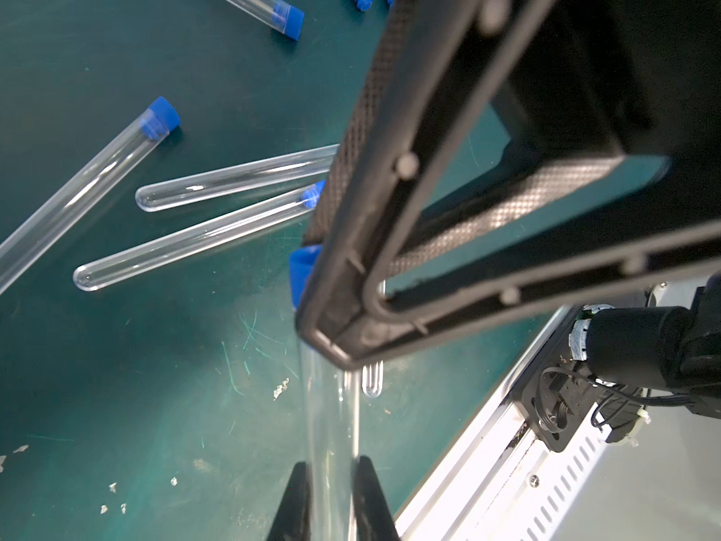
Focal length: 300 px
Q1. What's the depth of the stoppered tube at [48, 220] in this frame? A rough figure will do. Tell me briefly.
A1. Around 150 millimeters.

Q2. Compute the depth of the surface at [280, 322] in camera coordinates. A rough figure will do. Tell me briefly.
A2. About 196 millimeters from the camera.

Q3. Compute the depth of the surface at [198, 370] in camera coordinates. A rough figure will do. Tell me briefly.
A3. 174 millimeters or so.

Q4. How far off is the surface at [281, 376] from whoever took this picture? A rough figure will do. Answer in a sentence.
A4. I'd say 193 millimeters.

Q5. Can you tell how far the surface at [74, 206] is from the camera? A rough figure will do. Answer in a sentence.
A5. The depth is 155 millimeters.

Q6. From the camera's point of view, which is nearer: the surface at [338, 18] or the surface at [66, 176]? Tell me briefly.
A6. The surface at [66, 176].

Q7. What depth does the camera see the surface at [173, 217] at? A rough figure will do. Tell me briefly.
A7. Roughly 175 millimeters.

